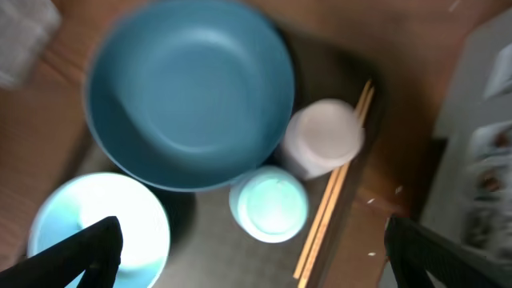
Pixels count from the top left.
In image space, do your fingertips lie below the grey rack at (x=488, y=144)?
yep
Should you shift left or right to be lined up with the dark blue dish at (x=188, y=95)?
left
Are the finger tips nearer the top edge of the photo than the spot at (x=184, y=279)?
yep
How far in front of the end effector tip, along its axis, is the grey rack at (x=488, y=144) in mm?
153
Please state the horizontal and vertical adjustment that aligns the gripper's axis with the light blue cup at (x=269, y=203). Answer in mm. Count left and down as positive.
[-12, 60]
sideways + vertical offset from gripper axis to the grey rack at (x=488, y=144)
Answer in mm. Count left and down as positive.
[-223, 32]
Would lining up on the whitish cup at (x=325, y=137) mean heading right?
yep
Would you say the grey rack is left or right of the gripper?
right
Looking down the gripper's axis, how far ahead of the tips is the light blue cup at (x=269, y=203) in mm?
98
